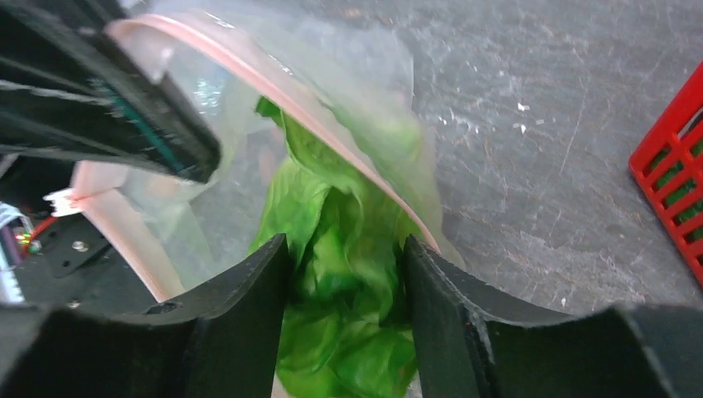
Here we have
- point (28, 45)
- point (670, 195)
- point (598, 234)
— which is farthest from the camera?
point (598, 234)

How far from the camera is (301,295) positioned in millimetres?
132

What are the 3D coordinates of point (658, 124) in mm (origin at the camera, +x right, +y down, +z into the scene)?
(219, -54, 252)

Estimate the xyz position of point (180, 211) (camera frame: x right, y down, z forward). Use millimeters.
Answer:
(-166, 11, 350)

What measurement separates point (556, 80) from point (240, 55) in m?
0.355

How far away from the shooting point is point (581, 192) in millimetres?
302

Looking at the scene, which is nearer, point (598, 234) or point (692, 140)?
point (692, 140)

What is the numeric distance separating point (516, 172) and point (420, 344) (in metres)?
0.249

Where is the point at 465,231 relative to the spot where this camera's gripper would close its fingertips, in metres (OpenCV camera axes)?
(0.099, 0.010, 0.153)

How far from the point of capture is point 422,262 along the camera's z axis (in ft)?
0.374

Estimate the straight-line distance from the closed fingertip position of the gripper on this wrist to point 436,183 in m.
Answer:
0.195

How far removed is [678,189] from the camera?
0.251 m

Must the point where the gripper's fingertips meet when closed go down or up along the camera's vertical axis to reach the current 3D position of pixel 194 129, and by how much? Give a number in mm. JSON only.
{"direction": "up", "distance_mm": 40}

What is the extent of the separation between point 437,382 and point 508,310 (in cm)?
3.7

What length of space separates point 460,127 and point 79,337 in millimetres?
346

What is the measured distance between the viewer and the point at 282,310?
13.2cm

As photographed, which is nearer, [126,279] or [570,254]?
[570,254]

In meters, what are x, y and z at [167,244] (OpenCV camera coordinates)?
(-0.173, 0.042, 0.338)

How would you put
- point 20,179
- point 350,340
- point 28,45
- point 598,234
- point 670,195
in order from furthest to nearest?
1. point 20,179
2. point 598,234
3. point 670,195
4. point 350,340
5. point 28,45

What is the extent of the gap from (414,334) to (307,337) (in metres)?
0.039

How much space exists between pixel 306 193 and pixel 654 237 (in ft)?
0.967

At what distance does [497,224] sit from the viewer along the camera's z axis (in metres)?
0.302

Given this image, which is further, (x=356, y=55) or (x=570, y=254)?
(x=356, y=55)

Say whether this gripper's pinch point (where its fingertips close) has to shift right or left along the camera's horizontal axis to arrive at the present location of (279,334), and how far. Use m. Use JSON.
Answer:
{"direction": "left", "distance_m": 0.024}

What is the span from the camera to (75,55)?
91mm

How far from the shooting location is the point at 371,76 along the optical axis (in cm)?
38.6

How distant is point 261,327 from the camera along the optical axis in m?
0.104
